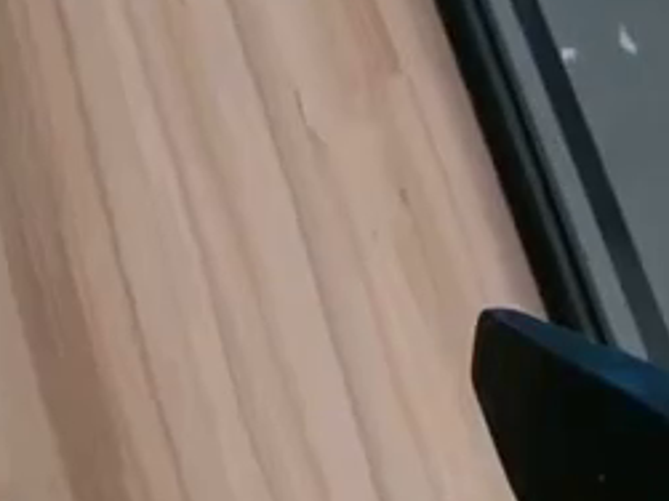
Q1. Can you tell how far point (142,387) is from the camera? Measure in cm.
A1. Roughly 37.1 cm.

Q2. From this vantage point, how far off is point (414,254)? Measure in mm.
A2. I'd say 464 mm.

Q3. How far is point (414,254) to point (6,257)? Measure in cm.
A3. ~21.0 cm

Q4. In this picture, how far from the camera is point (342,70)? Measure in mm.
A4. Looks like 468 mm.

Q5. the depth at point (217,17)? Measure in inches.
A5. 17.1 in.

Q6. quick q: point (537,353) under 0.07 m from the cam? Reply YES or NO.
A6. NO

